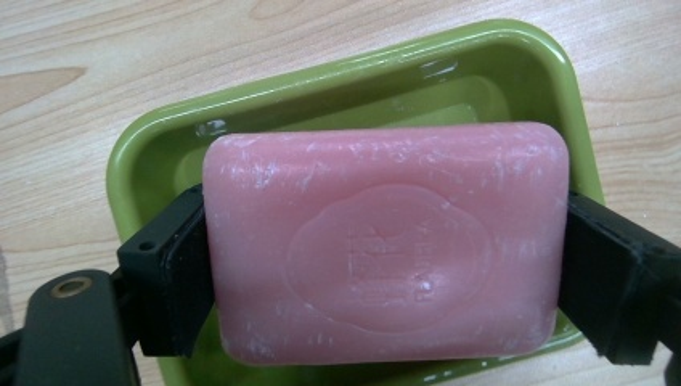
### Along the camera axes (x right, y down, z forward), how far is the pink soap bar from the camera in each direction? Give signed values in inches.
(0.4, 0.3, 2.8)

